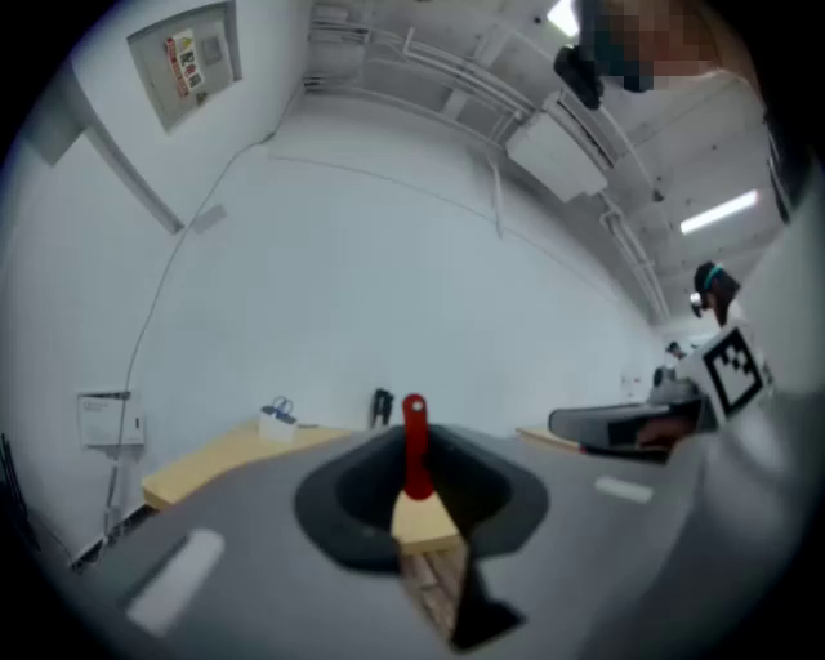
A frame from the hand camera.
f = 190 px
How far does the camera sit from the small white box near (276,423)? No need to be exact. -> 48 cm
